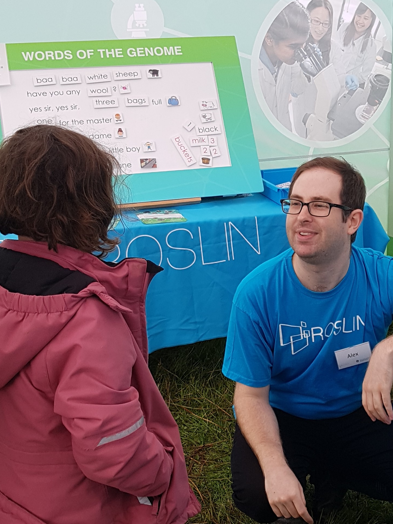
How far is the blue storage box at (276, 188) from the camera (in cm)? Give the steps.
Edge pixels: (277, 168), (277, 205)
Real size ≈ 19.9 cm
Apparent size = 205 - 168 = 37 px
Focal length ≈ 750 px
Depth = focal length × real size / apparent size = 750 × 19.9 / 37 = 403.4 cm
